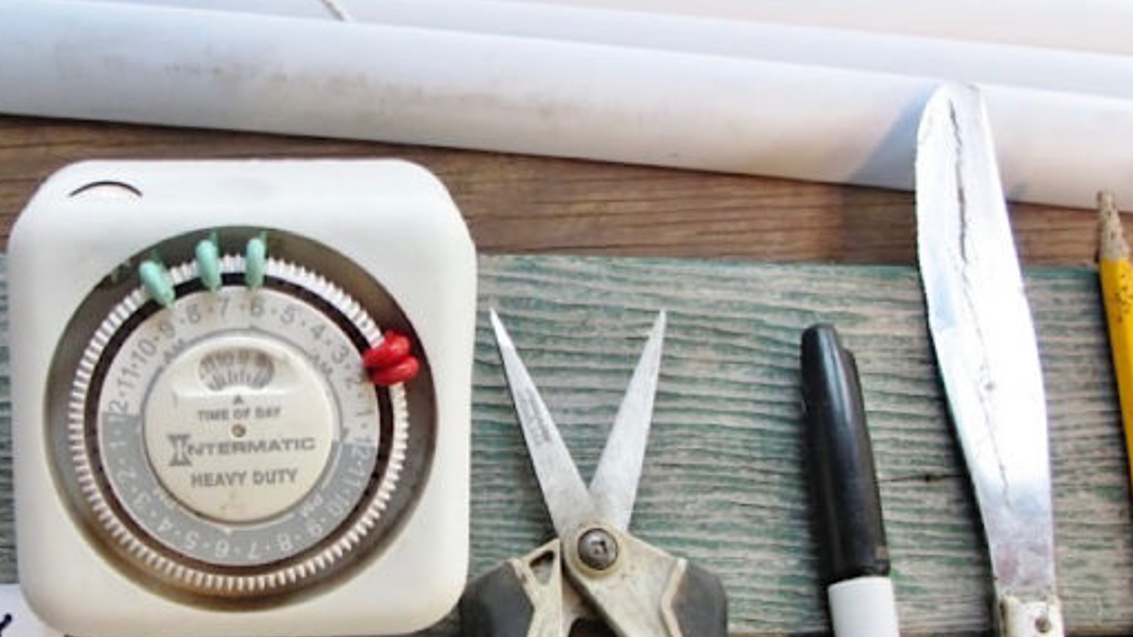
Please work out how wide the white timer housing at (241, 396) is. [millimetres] Approx. 84 millimetres.
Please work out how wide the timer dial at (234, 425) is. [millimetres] Approx. 66 millimetres.
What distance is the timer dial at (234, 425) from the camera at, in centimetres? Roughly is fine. Approx. 45 centimetres.
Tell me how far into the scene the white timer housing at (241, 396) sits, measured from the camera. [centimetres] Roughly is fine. Approx. 45 centimetres.
